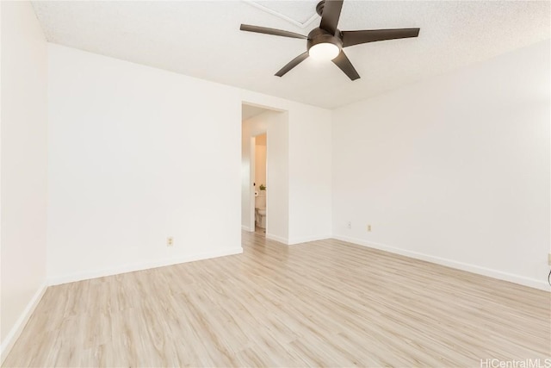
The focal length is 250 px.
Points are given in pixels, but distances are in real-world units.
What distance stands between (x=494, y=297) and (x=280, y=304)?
196cm

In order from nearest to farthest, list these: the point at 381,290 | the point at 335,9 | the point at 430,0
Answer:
the point at 335,9 → the point at 430,0 → the point at 381,290

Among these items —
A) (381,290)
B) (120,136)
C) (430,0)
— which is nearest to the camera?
(430,0)

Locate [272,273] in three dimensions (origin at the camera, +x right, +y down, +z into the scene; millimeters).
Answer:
(-35, 1032, 2904)

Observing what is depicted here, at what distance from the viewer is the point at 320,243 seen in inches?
174

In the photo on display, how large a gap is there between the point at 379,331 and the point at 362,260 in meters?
1.74

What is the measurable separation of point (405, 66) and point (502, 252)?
2.37 m

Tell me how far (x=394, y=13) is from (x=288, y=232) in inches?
130

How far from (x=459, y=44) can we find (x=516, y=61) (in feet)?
2.38

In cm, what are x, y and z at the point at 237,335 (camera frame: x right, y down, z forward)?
(-26, 103, 171)

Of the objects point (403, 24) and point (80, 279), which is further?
point (80, 279)

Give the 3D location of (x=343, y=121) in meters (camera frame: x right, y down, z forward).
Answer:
(1.27, -1.15, 4.68)

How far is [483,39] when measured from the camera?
97.8 inches

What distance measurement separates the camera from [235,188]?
12.4 feet

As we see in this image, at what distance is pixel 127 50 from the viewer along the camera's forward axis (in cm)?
273

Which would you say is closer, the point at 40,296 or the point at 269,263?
the point at 40,296

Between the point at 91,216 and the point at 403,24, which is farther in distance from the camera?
the point at 91,216

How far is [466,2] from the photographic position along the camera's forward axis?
1987 millimetres

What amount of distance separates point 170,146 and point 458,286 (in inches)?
142

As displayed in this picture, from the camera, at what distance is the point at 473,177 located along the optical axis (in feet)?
9.82

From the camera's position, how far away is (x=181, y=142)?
10.9ft

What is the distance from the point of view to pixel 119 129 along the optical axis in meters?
2.92

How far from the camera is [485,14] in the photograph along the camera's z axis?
6.95 ft
